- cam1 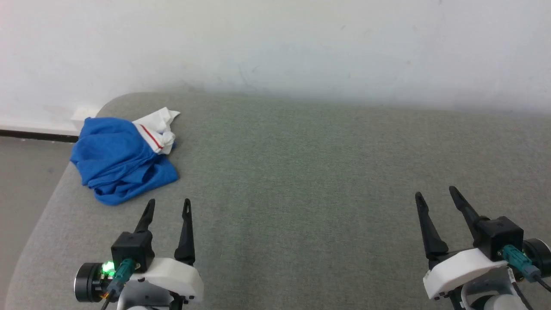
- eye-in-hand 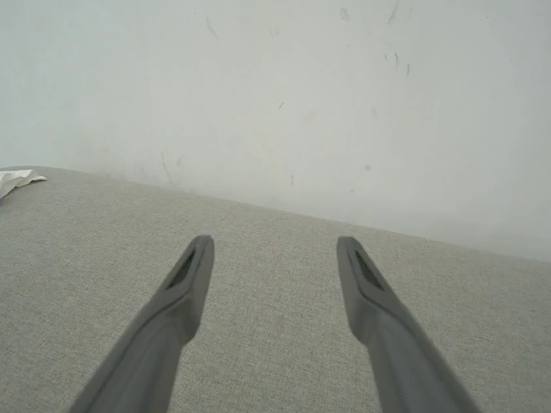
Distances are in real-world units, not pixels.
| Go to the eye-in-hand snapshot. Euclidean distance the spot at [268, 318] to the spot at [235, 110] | 0.38 m |
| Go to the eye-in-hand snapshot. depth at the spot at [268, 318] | 0.27 m |
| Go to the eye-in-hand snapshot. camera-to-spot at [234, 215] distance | 0.45 m |
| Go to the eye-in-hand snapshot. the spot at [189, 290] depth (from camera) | 0.09 m |
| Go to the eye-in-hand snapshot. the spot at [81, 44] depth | 0.59 m |
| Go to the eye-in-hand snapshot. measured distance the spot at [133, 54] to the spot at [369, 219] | 0.49 m |
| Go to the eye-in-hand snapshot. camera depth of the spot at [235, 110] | 0.55 m |
